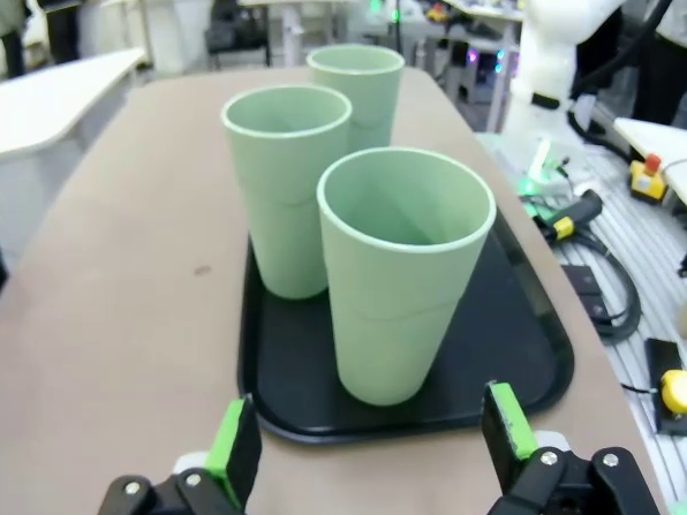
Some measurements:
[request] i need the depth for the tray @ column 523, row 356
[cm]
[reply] 31.5cm
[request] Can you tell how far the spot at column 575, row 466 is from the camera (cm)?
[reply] 8.9cm
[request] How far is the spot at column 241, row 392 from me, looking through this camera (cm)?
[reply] 27.6cm
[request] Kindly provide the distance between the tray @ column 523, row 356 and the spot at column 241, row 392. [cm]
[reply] 22.1cm
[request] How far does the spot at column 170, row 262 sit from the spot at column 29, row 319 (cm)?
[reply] 16.0cm
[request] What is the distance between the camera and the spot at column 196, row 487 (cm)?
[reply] 8.3cm
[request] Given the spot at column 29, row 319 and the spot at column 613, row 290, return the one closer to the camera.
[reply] The spot at column 29, row 319
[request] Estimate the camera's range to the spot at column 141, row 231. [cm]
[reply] 42.2cm
